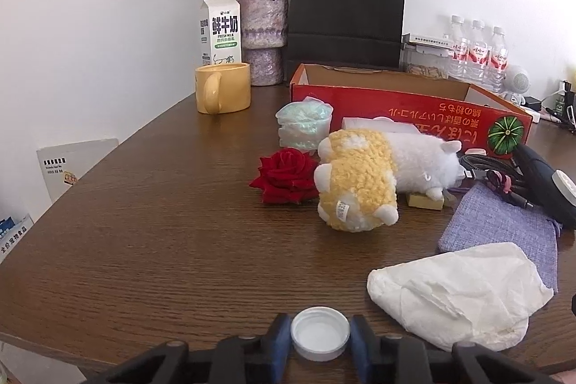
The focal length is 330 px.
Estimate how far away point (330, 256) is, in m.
0.224
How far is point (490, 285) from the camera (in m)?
0.180
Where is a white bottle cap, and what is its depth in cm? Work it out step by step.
Position in the image: (319, 339)
Opposite edges: (320, 306), (320, 362)
Apparent size = 362 - 306 = 56 px
Real size ≈ 2.7 cm
Distance = focal length × real size / apparent size = 330 × 2.7 / 56 = 15.9 cm
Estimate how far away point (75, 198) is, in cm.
27.8
